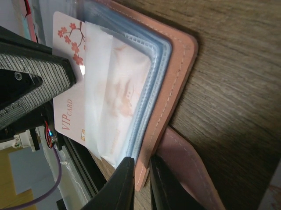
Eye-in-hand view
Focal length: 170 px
what's the side-to-side gap from the fingers to the open card holder at pixel column 178, row 61
In the left-right direction, the open card holder at pixel column 178, row 61 is displaced from the claw by 1.3 cm right.

What distance is the white card at pixel column 76, row 105 from the robot's fingertips?
The white card at pixel column 76, row 105 is located 5.7 cm from the end effector's fingertips.

What's the distance from my viewpoint to the open card holder at pixel column 178, row 61?
The open card holder at pixel column 178, row 61 appears at a camera distance of 6.4 cm.

